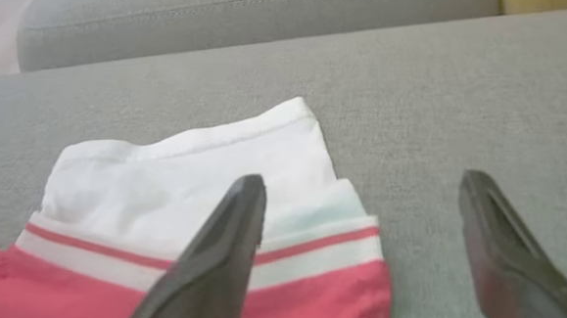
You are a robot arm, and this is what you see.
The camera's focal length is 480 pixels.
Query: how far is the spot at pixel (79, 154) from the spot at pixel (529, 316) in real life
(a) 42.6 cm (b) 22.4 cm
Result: (b)
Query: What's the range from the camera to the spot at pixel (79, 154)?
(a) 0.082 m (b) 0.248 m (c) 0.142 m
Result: (b)
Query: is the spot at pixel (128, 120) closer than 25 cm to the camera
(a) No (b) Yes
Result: (a)
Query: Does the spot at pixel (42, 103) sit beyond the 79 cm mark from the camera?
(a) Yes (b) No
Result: (b)
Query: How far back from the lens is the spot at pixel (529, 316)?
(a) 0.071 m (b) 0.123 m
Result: (a)
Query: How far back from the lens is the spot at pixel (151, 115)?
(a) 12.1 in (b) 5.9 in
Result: (a)
